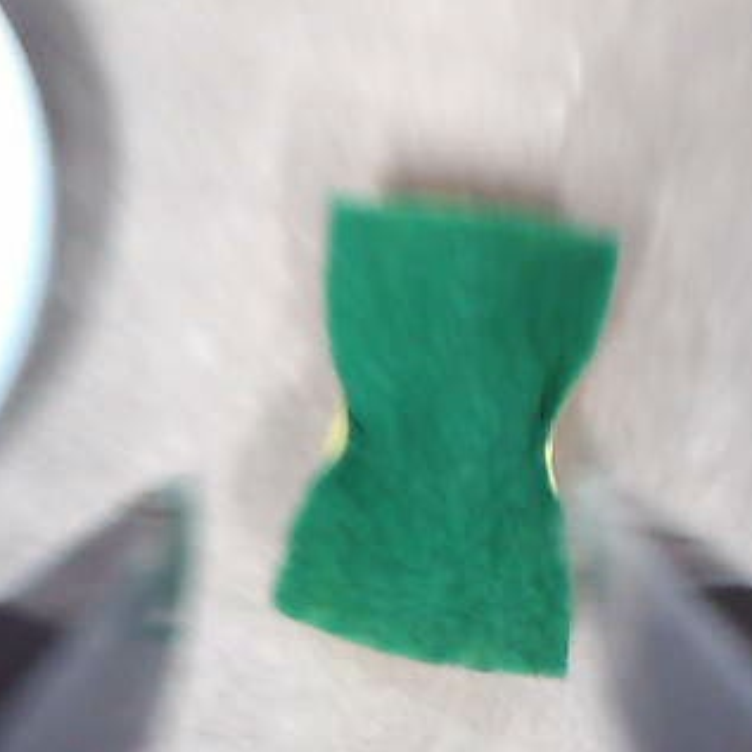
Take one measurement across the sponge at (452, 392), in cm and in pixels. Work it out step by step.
Physical size ≈ 10.0 cm
Endpoints: (417, 656), (478, 209)
Size in pixels = √((478 - 417)² + (656 - 209)²) = 451 px
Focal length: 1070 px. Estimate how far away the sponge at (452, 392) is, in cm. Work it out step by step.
Distance = focal length × physical size / size in pixels = 1070 × 10.0 / 451 = 23.7 cm
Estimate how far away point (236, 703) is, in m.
0.269
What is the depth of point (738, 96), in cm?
27.3
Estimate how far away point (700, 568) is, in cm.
10.5
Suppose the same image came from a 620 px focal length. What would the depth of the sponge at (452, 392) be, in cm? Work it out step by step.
Distance = focal length × physical size / size in pixels = 620 × 10.0 / 451 = 13.7 cm
